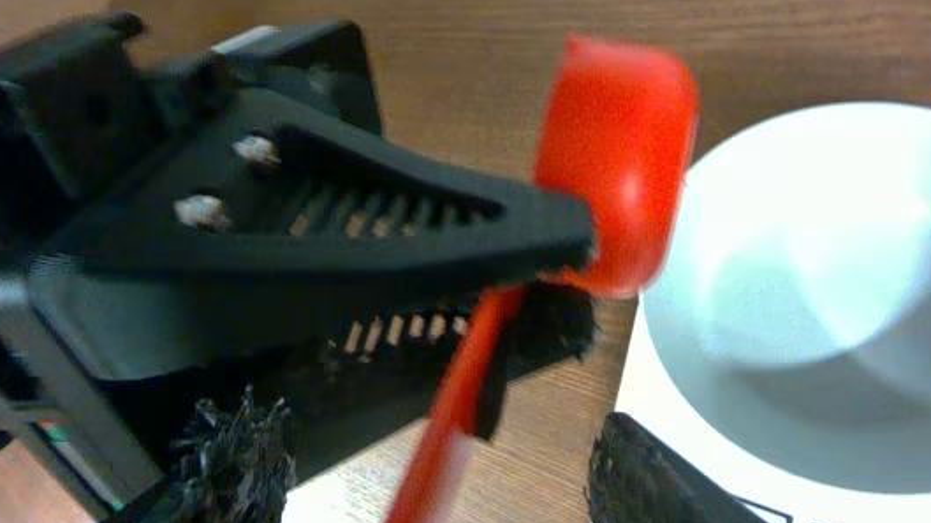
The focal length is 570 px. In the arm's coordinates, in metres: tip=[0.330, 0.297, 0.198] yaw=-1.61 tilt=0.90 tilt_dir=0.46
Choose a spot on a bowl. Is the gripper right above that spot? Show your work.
Bowl: pixel (828, 300)
Spot straight below the gripper: (680, 429)
Gap right in the image ≈ 0.065 m
Gap up in the image ≈ 0.047 m
Image right, in the arm's axes = (cos(yaw), sin(yaw)) = (cos(-1.61), sin(-1.61)) = (-0.039, -0.999)
Image up, in the arm's axes = (-sin(yaw), cos(yaw)) = (0.999, -0.039)
Move = gap right × image right + gap up × image up = 0.065 × (-0.039, -0.999) + 0.047 × (0.999, -0.039) = (0.044, -0.067) m
New position = tip + move = (0.330, 0.297) + (0.044, -0.067) = (0.374, 0.230) m
Distance to move = √(0.044² + (-0.067)²) = 0.080 m
Lined up (within 0.02 m)? 0.080 ≥ 0.02, so no
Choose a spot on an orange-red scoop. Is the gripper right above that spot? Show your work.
Orange-red scoop: pixel (616, 141)
Spot straight below the gripper: (680, 429)
Gap right in the image ≈ 0.031 m, ignoring height (the point only appears left of the landing spot because of the viewpoint)
Gap up in the image ≈ 0.049 m
Image right, in the arm's axes = (cos(yaw), sin(yaw)) = (cos(-1.61), sin(-1.61)) = (-0.039, -0.999)
Image up, in the arm's axes = (-sin(yaw), cos(yaw)) = (0.999, -0.039)
Move = gap right × image right + gap up × image up = 0.031 × (-0.039, -0.999) + 0.049 × (0.999, -0.039) = (0.048, -0.033) m
New position = tip + move = (0.330, 0.297) + (0.048, -0.033) = (0.378, 0.264) m
Distance to move = √(0.048² + (-0.033)²) = 0.058 m
Lined up (within 0.02 m)? 0.058 ≥ 0.02, so no
